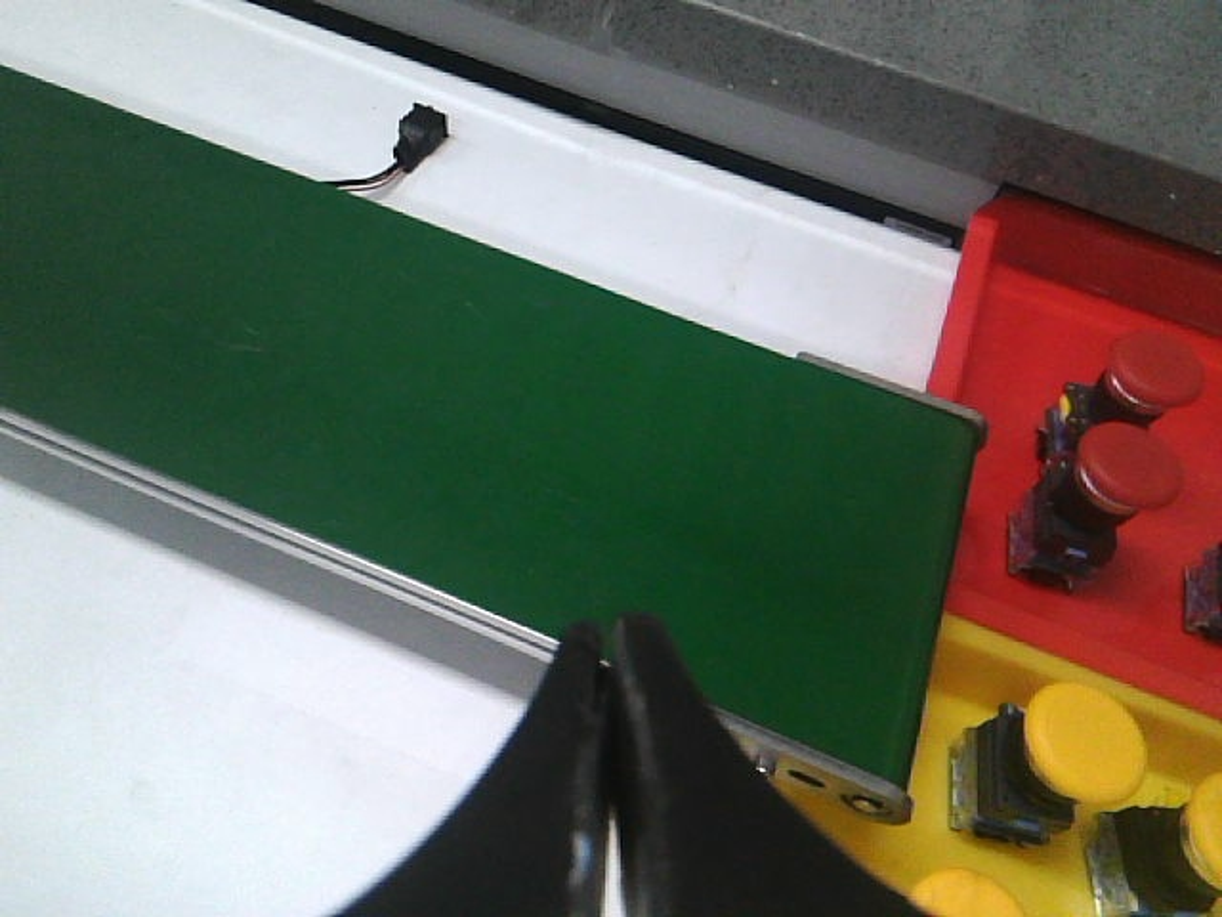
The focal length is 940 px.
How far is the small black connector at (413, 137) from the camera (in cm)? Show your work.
Actual size ≈ 3.6 cm
Opposite edges: (395, 156), (440, 111)
Size in pixels = √((440 − 395)² + (156 − 111)²) = 64 px
Distance = focal length × actual size ÷ size in pixels = 940 × 3.6 ÷ 64 = 52.9 cm
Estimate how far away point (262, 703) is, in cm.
35.6
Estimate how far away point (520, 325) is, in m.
0.377
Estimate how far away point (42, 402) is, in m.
0.341
